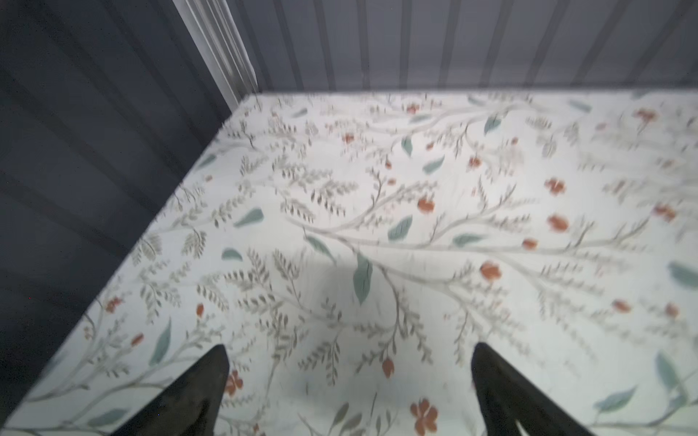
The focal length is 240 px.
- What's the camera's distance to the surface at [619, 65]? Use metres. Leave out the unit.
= 0.301
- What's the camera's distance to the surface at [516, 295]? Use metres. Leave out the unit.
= 0.176
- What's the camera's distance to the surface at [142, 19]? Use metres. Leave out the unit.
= 0.275
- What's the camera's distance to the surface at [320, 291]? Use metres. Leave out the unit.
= 0.196
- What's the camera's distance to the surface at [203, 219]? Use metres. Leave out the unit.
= 0.254
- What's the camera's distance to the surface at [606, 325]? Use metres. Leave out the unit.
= 0.160
